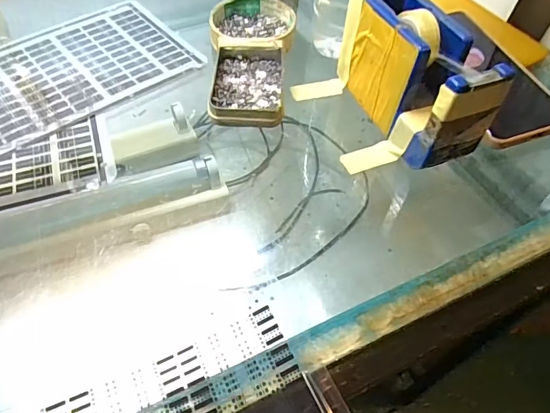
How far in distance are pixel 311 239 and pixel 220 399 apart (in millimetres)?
287

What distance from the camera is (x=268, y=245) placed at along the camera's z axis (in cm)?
48.2

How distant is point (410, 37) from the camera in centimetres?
29.1

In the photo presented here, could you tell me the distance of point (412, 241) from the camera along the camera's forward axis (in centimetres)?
48.4

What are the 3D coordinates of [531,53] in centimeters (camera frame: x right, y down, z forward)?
(25.3, -15.1, 43.9)

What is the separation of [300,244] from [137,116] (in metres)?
0.303

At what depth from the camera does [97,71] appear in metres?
0.384

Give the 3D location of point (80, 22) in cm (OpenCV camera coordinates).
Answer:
(-20.1, -18.9, 43.4)

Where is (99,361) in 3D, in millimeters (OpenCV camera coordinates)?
(-161, 142, 382)

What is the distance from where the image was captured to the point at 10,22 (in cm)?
60.5

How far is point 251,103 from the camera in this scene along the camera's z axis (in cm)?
35.9

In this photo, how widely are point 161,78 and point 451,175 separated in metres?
0.375

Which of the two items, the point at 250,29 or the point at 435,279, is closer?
the point at 435,279

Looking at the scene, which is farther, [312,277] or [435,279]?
[312,277]

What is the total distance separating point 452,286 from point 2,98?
382 millimetres

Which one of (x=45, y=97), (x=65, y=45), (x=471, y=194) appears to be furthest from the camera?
(x=471, y=194)

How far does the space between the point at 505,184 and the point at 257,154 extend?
31.2 centimetres

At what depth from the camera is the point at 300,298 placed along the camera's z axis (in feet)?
1.451

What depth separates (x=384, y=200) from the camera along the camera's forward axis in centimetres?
51.8

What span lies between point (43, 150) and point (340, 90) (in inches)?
9.87

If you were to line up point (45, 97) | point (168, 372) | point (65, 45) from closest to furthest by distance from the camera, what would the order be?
point (168, 372), point (45, 97), point (65, 45)

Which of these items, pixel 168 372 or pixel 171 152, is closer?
pixel 168 372

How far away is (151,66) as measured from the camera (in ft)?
1.291
